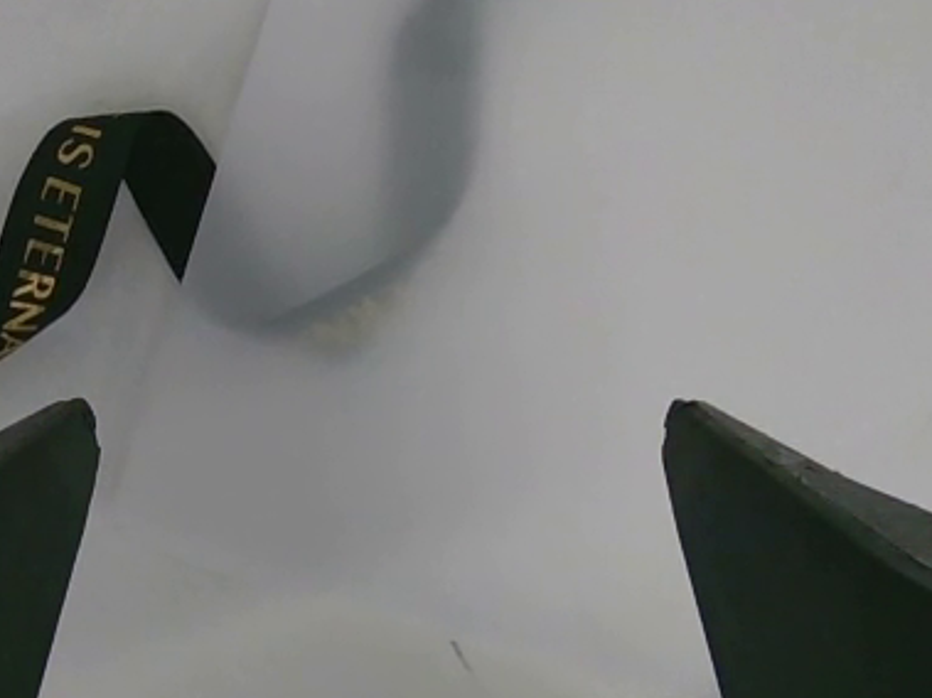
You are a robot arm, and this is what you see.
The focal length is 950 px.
side shift to align with the dark ribbon at (62, 237): 0.10 m left
the dark ribbon at (62, 237) ahead of fingertips along the gripper's pointing direction: 0.11 m
